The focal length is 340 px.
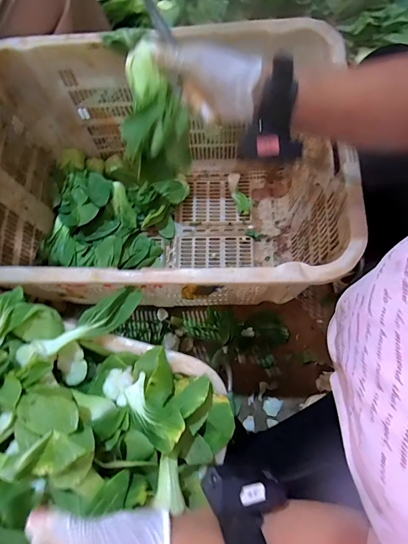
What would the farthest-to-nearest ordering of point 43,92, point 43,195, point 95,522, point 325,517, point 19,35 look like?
1. point 43,195
2. point 43,92
3. point 19,35
4. point 325,517
5. point 95,522

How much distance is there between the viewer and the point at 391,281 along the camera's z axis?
0.27m

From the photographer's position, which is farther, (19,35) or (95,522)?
(19,35)

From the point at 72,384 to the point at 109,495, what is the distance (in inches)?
6.12

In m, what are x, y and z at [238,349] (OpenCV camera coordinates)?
(0.079, 0.182, 0.776)

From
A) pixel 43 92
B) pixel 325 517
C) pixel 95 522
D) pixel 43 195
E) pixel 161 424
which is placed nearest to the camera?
pixel 95 522

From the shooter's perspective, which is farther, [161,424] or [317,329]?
[317,329]

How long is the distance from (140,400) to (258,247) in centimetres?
53.6

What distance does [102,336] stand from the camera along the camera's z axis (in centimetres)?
45.3

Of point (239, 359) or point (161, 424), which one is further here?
point (239, 359)

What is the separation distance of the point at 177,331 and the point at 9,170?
50.9 centimetres

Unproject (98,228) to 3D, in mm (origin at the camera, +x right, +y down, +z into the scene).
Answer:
(-269, -109, 851)

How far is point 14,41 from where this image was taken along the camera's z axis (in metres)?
0.63

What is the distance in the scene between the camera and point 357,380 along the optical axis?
29.4 centimetres

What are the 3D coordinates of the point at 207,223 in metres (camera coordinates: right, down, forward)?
(0.007, -0.125, 0.882)

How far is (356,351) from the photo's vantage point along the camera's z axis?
303mm

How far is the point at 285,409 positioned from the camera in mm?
740

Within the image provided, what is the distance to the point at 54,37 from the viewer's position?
622 millimetres

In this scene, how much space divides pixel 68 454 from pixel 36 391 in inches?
3.68

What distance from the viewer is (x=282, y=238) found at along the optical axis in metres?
0.86

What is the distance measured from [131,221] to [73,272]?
419 millimetres

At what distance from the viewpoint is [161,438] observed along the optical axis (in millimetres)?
366

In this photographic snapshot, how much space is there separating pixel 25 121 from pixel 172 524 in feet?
2.72
